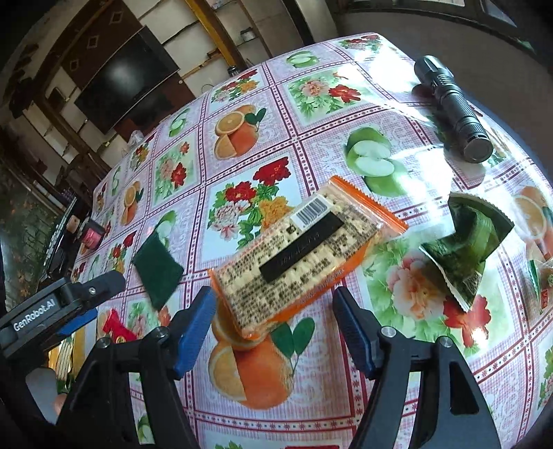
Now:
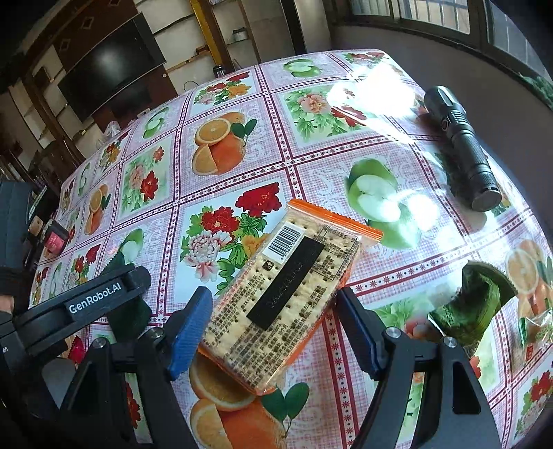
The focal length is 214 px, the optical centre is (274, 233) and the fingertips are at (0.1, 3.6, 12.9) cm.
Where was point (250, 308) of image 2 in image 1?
[263, 262]
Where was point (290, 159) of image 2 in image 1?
[296, 136]
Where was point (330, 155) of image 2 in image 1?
[330, 129]
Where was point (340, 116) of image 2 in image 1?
[336, 95]
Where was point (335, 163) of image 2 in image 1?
[334, 135]
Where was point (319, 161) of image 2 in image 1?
[321, 135]
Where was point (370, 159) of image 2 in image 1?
[364, 127]
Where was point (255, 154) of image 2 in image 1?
[267, 136]
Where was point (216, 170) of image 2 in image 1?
[235, 153]
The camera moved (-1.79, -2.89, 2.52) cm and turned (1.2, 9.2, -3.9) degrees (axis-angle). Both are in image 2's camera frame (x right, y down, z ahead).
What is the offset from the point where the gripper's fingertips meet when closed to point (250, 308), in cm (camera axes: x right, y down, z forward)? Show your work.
In image 1: (263, 262)
Lens distortion: too large to triangulate
Depth by eye ≈ 11.0 cm
Right of the camera ≈ -1.3 cm
Down from the camera ≈ 4.1 cm
From the fingertips = (right, down, depth) − fingertips = (-1.3, 4.1, 11.0) − (0.1, 3.6, 12.9) = (-1.4, 0.5, -1.9) cm
Between the fingers? yes
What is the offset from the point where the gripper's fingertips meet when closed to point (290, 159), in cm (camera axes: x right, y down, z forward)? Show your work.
In image 1: (296, 136)
Lens distortion: too large to triangulate
Depth by eye ≈ 18.1 cm
Right of the camera ≈ 1.4 cm
Down from the camera ≈ -6.6 cm
From the fingertips = (right, down, depth) − fingertips = (1.4, -6.6, 18.1) − (0.1, 3.6, 12.9) = (1.3, -10.2, 5.2) cm
Between the fingers? no
